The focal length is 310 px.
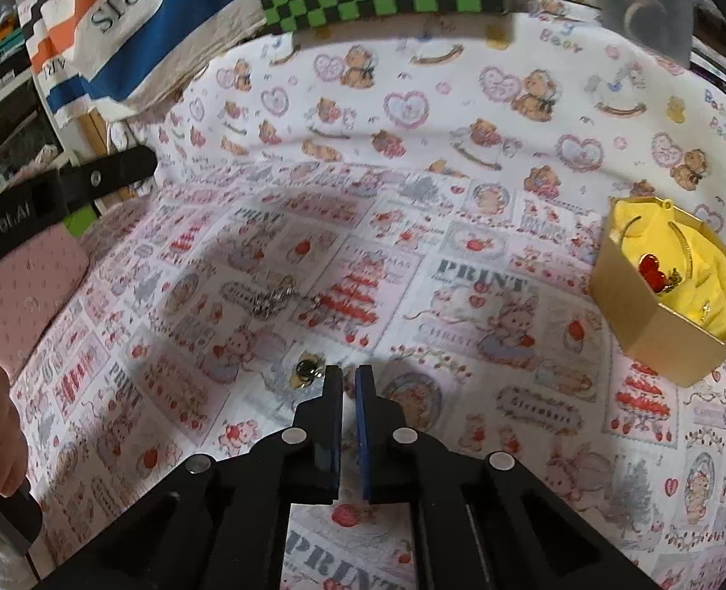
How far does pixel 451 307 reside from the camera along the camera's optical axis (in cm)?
16.2

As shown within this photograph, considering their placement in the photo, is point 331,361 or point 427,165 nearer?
point 331,361

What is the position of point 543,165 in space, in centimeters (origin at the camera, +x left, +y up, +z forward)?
(-13.6, 9.6, 19.0)

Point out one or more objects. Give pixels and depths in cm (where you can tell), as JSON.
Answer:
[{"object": "small dark-and-gold earring", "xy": [306, 373], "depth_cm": 15.0}, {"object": "tan hexagonal box", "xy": [662, 330]}, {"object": "silver chain", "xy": [274, 301]}]

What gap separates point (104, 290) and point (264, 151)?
23.4 centimetres

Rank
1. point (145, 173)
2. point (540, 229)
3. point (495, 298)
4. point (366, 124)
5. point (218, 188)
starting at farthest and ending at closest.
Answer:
point (218, 188) > point (366, 124) > point (540, 229) > point (495, 298) > point (145, 173)

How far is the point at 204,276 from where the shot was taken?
207 mm

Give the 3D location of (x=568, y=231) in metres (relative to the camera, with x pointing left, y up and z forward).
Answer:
(-0.147, 0.045, 0.184)

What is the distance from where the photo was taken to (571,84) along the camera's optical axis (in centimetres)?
13.1

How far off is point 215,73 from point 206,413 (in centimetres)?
32.9

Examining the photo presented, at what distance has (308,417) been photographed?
0.085 m

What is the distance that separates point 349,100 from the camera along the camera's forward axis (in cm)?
22.1

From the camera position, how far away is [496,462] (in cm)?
6.3

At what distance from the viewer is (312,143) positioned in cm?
27.9

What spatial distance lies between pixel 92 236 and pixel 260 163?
0.315m

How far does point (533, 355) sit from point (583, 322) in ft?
0.133

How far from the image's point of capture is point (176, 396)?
0.147m

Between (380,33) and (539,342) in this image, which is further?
(380,33)
